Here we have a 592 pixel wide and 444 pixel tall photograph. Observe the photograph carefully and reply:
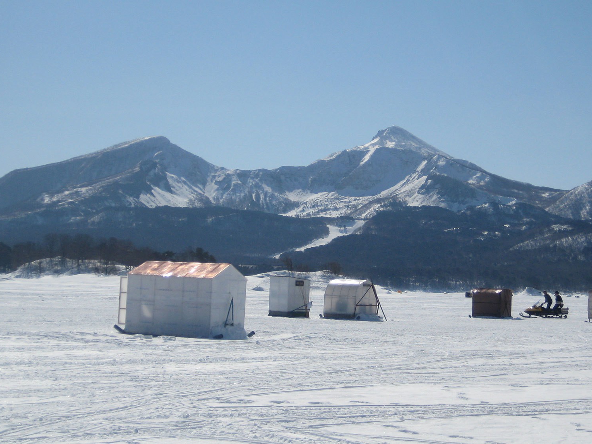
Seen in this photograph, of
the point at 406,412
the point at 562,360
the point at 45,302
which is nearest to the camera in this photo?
the point at 406,412

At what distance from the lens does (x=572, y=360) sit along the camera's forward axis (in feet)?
62.3

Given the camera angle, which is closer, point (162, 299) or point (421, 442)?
point (421, 442)

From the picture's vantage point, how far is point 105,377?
14222 mm

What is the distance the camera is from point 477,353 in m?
20.5

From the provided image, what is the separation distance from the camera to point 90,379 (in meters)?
14.0

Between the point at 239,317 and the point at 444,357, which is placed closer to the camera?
the point at 444,357

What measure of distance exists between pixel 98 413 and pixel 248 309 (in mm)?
32238

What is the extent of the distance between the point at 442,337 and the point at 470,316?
17563 millimetres

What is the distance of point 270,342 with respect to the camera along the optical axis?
2245 centimetres

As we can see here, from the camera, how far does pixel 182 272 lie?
24489 mm

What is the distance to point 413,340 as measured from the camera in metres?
24.5

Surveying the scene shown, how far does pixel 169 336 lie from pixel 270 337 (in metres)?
3.66

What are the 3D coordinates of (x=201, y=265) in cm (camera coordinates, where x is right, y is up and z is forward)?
(-360, -165, 2520)

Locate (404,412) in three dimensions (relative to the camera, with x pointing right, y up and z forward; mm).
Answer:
(1901, -3340, 11524)

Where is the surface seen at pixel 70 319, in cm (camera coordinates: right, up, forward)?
(-983, -428, 2885)

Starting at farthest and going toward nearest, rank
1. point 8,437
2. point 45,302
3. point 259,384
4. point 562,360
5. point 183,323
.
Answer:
point 45,302, point 183,323, point 562,360, point 259,384, point 8,437

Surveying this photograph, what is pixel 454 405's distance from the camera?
12207 millimetres

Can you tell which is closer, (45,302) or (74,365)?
(74,365)

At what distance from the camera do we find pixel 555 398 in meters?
13.0

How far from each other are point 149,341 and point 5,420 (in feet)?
38.4

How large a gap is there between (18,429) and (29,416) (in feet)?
2.71

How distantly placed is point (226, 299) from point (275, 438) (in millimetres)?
15174
